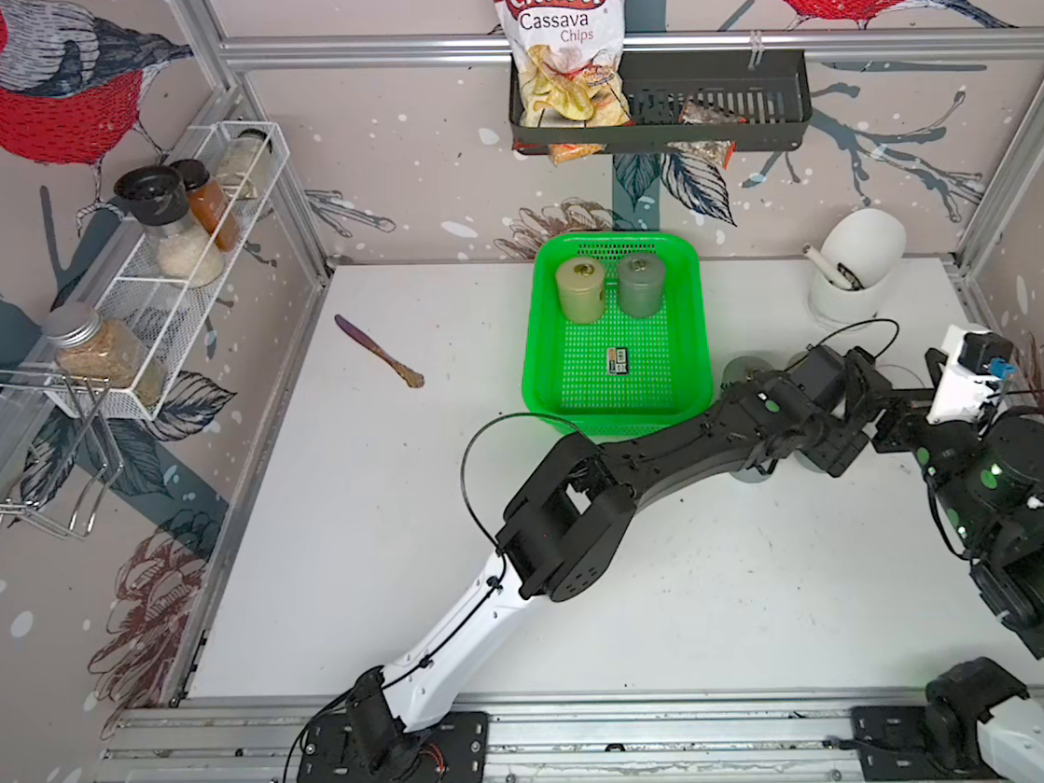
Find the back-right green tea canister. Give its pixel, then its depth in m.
(639, 273), 1.086 m
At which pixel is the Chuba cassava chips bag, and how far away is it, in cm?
(564, 43), 85.1 cm
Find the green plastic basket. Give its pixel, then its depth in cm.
(618, 342), 110.7 cm
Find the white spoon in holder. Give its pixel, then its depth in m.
(838, 278), 1.064 m
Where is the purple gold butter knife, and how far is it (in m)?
(413, 379), 1.066 m
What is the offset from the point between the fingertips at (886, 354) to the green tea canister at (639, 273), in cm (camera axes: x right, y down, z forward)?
-24.2, -10.8, 37.9
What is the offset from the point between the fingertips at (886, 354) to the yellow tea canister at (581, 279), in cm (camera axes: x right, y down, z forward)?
-33.4, -9.9, 37.8
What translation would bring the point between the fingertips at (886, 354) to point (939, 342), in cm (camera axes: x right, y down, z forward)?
0.7, -1.5, -9.9
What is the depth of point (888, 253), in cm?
105.3
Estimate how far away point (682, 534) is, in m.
0.911
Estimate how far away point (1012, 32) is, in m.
0.967
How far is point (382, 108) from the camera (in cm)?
105.0
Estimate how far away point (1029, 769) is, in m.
0.587
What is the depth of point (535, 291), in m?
1.054
